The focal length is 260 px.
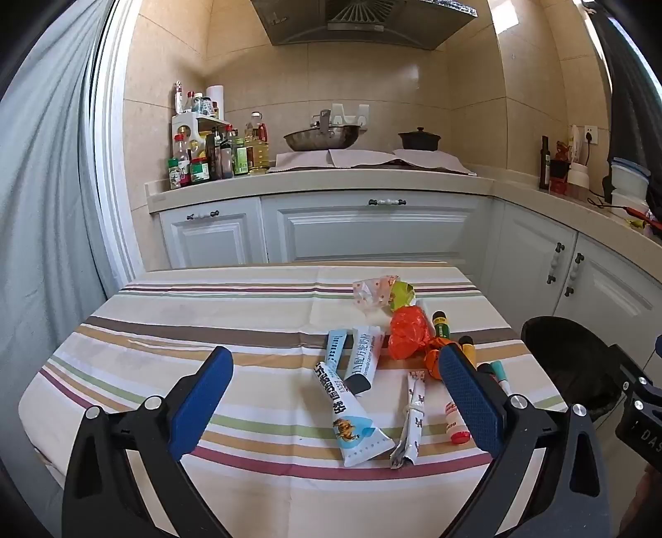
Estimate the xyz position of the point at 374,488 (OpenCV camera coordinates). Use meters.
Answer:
(0.031, 0.162, 0.143)

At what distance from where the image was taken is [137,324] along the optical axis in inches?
13.13

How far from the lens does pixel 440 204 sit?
77.1 cm

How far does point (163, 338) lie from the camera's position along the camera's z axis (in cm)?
30.6

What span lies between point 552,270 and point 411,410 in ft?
1.987

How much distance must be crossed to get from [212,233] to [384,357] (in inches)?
28.14

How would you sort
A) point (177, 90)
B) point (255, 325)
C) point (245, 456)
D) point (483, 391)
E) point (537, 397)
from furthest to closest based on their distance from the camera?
point (177, 90) → point (255, 325) → point (537, 397) → point (245, 456) → point (483, 391)

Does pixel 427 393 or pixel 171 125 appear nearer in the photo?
pixel 427 393

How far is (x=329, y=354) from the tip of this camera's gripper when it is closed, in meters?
0.150

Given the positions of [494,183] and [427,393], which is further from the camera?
[494,183]

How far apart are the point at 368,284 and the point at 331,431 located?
23.0 cm

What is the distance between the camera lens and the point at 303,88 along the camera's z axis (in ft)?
3.337

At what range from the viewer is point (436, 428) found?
18.9 centimetres

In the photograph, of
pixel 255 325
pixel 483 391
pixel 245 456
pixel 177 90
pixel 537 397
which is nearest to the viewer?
pixel 483 391

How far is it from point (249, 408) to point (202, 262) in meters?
0.730

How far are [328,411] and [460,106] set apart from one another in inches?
56.31

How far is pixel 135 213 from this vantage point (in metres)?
0.621

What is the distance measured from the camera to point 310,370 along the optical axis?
10.52 inches

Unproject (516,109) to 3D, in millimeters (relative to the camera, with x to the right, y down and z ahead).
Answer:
(735, -682, 648)

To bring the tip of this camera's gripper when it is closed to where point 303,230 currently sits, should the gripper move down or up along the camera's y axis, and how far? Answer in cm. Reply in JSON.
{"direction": "up", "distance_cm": 18.7}

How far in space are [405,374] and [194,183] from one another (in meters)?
0.853

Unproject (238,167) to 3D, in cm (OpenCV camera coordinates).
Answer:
(-38.6, -44.1, 89.6)

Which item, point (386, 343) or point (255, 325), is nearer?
point (386, 343)

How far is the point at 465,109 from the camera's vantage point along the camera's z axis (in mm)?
939

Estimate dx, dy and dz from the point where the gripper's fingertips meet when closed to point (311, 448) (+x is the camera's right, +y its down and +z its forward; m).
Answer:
(-0.020, 0.110, 0.050)

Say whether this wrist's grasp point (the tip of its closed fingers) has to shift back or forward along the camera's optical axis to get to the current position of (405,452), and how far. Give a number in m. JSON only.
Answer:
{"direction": "forward", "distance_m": 0.022}

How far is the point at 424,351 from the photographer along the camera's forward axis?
0.286 m
